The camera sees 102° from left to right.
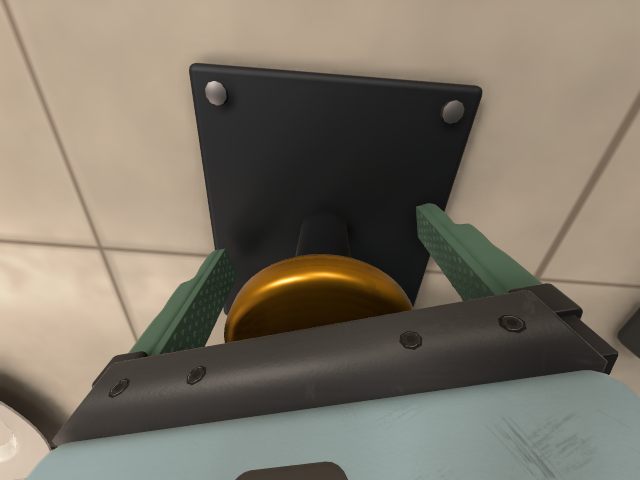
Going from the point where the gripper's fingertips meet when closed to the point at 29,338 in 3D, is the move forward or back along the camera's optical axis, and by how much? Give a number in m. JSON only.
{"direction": "forward", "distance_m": 0.070}

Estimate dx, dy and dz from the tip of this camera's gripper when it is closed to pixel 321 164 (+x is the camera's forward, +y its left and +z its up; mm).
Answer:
(-14, 0, 42)

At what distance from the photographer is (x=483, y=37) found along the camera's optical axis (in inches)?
4.63

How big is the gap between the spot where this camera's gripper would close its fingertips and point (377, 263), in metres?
0.042

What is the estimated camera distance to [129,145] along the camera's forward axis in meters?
0.144

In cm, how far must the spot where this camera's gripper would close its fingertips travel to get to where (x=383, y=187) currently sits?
4.7

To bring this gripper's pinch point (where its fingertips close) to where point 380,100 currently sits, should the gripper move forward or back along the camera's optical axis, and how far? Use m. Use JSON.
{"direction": "back", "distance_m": 0.029}

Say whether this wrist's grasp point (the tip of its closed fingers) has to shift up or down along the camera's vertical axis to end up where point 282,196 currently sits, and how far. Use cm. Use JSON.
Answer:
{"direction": "up", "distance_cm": 2.6}

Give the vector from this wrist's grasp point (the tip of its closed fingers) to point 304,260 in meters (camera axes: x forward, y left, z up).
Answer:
(-0.081, 0.005, -0.004)

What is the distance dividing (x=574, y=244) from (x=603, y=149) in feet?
0.196

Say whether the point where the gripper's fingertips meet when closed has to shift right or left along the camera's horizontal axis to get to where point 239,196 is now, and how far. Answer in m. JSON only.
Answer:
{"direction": "left", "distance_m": 0.046}

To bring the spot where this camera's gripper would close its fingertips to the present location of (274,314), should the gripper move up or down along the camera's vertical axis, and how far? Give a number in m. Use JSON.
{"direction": "down", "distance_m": 0.019}

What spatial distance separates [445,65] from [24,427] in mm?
471

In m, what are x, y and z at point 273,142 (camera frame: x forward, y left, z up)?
(0.134, 0.024, 0.050)

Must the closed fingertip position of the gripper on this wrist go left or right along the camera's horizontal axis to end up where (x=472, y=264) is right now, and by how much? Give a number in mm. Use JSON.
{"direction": "right", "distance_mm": 53}

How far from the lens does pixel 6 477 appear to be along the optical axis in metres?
0.321

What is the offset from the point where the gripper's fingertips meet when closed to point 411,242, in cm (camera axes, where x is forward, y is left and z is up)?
(0.7, -5.6, 0.0)

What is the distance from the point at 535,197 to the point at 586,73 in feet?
0.202

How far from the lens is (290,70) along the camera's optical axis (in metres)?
0.121

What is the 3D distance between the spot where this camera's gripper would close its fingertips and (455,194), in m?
0.084
